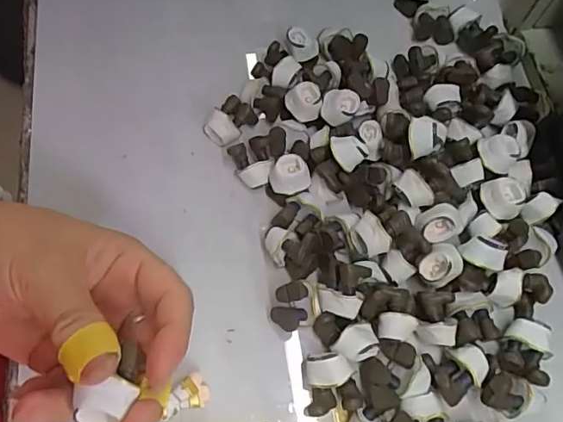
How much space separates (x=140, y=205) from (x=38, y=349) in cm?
10.6

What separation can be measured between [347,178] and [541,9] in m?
0.180

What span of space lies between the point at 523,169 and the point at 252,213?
156 mm

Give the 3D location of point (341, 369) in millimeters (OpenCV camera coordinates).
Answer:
(28, 74, 252)

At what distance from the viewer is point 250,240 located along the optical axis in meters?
0.295

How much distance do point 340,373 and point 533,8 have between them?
0.261 metres

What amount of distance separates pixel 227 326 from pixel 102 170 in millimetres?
123

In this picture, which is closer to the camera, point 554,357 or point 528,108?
point 554,357

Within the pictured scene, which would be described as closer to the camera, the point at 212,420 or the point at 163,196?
the point at 212,420

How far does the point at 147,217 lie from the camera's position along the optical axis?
0.304 metres

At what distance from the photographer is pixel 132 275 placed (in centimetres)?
22.2

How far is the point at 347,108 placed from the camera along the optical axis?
30.9 centimetres

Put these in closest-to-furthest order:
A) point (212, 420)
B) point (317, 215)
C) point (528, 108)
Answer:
1. point (212, 420)
2. point (317, 215)
3. point (528, 108)

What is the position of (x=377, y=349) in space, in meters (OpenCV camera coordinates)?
(0.047, 0.068, 0.265)

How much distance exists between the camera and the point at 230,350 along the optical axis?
0.901 feet

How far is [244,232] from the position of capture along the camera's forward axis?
29.7 centimetres

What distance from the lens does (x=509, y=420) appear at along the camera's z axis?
0.264 metres

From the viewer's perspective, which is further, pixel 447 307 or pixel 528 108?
pixel 528 108

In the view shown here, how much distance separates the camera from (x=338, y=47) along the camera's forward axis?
1.101 ft

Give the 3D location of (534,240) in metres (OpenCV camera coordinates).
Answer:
(0.136, 0.016, 0.289)

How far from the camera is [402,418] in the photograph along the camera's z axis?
251mm

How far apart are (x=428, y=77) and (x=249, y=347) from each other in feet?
0.643

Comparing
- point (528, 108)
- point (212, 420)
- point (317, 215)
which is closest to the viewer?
point (212, 420)
